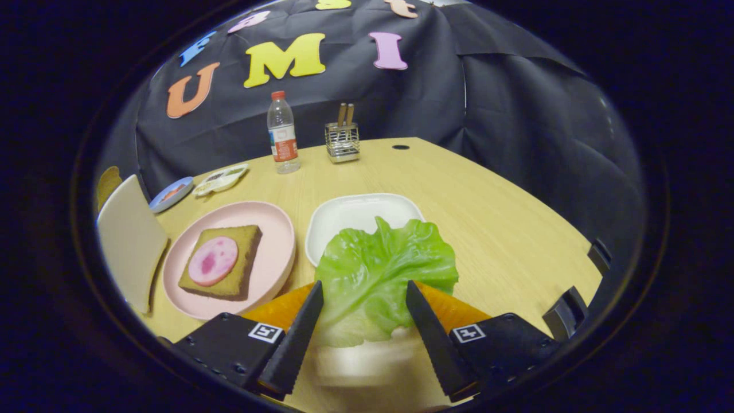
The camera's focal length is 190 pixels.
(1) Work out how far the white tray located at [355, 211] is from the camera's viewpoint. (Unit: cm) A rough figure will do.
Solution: 26
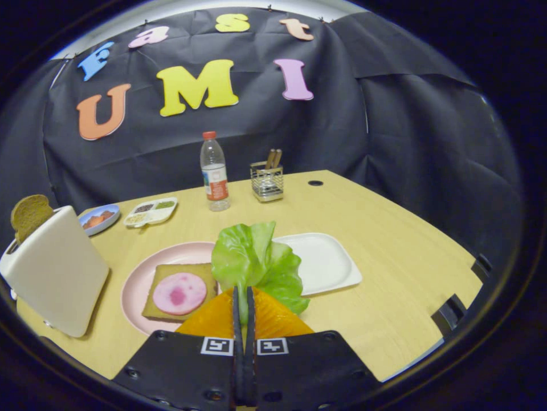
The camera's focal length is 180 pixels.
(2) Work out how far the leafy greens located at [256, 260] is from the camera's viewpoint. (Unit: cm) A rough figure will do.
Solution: 15
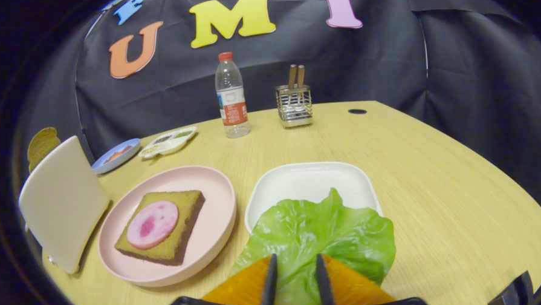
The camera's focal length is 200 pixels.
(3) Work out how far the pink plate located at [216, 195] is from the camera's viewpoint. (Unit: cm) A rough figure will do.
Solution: 24
